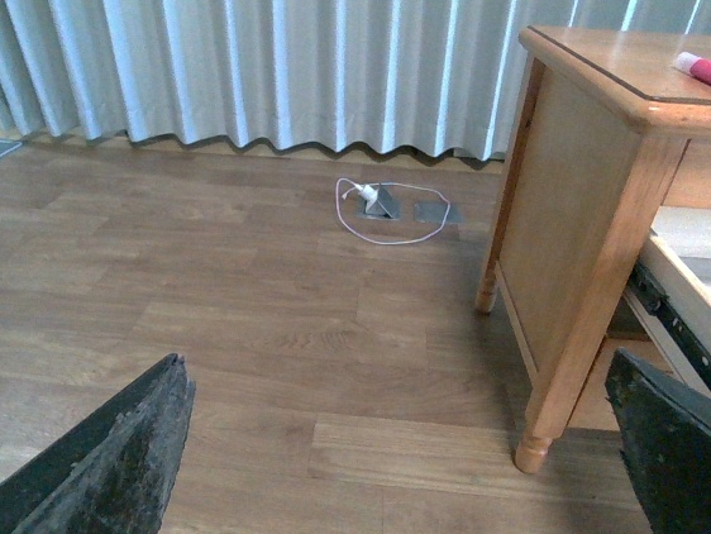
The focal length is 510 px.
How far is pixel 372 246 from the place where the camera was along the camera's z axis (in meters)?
1.214

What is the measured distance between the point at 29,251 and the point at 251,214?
0.516 m

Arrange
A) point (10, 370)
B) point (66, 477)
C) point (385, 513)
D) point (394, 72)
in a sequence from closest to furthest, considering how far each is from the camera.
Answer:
1. point (66, 477)
2. point (385, 513)
3. point (10, 370)
4. point (394, 72)

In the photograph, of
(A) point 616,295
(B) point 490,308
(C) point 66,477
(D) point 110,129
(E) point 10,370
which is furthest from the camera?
(D) point 110,129

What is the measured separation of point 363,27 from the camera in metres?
1.472

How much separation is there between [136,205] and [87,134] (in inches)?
20.43

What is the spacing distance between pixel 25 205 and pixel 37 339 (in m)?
0.581

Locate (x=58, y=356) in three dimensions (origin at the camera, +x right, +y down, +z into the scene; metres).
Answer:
(-0.515, 0.155, 0.857)

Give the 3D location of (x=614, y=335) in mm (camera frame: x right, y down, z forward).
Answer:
(275, 73, 539)

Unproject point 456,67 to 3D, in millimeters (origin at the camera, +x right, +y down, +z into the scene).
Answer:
(301, -596, 1519)

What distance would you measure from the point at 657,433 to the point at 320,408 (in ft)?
2.427

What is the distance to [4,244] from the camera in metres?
1.136

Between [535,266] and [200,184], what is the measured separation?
3.484 feet

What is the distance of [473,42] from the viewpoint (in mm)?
1489

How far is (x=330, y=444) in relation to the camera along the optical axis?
0.732 m

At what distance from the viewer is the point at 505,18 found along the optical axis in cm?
139.5

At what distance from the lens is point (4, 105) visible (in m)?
1.650

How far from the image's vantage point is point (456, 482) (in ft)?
2.245

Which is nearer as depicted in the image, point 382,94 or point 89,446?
point 89,446

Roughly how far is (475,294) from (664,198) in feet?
2.079

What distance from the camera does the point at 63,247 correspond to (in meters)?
1.138

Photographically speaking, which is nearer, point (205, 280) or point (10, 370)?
point (10, 370)

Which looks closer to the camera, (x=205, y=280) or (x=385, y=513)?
(x=385, y=513)
